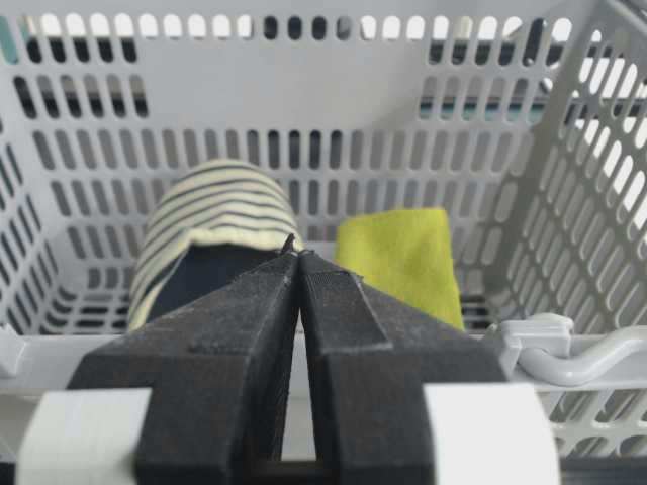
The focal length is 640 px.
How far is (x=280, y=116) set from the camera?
1.591 ft

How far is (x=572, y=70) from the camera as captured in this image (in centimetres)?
44.4

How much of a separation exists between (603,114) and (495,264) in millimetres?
185

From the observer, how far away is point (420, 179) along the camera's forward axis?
521mm

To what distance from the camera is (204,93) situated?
1.549 feet

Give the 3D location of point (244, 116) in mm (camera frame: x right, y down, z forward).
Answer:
(-51, -92, 484)

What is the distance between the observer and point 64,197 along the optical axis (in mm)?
547

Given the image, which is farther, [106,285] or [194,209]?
[106,285]

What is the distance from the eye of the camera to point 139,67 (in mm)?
458

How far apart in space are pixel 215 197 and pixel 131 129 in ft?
0.340

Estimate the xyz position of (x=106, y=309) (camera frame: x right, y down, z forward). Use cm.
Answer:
(-17.7, 6.2, 55.5)

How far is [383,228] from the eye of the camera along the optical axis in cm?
43.9

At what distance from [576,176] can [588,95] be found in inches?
2.18

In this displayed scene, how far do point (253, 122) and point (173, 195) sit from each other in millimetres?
82

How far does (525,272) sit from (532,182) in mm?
73

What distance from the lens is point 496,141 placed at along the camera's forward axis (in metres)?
0.501

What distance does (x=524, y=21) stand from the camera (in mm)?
434

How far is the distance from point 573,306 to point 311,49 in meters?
0.256

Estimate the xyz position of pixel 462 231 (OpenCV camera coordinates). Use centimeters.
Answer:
(13.1, -0.6, 56.1)
